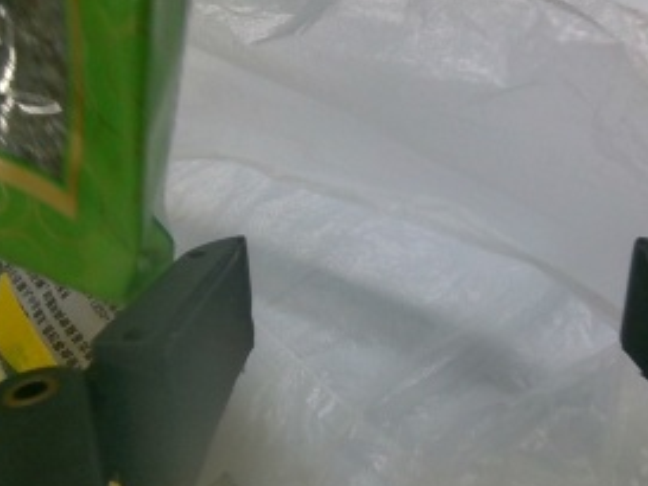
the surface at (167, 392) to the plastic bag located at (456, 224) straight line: 13.6cm
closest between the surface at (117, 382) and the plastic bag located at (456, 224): the surface at (117, 382)
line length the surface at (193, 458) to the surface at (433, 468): 8.0cm
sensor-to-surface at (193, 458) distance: 8.0cm
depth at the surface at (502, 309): 16.2cm
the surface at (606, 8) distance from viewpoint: 25.0cm
